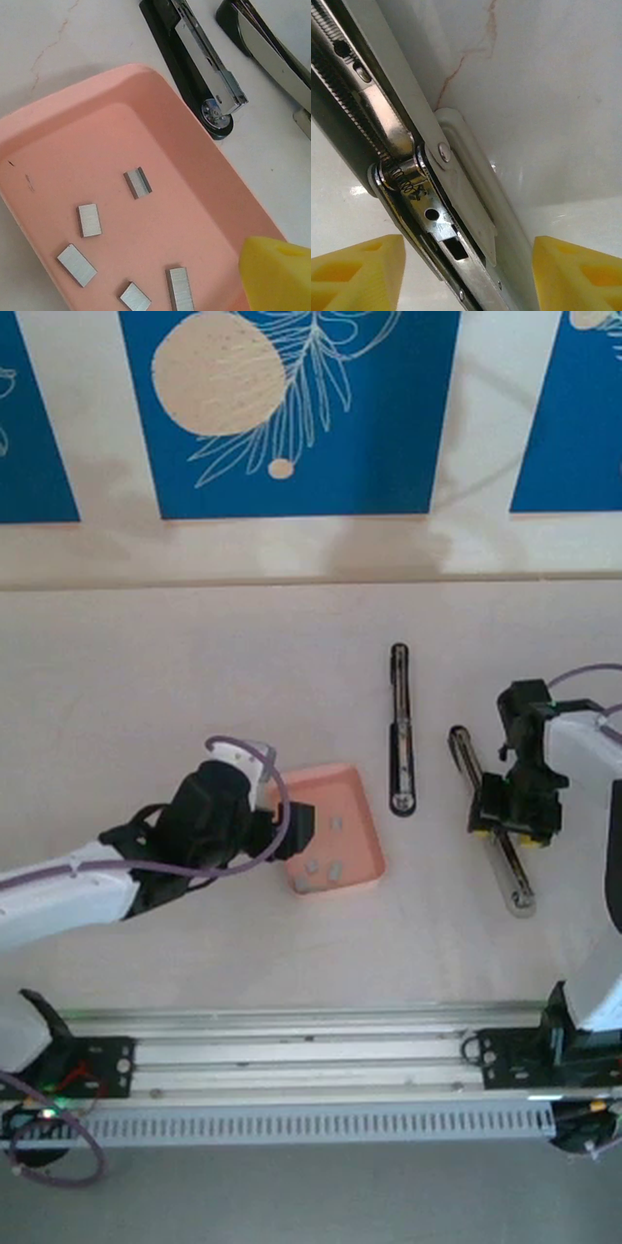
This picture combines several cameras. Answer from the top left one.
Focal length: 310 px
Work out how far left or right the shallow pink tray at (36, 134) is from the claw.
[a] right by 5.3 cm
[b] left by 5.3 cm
b
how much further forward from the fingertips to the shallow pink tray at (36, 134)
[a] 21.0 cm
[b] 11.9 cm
b
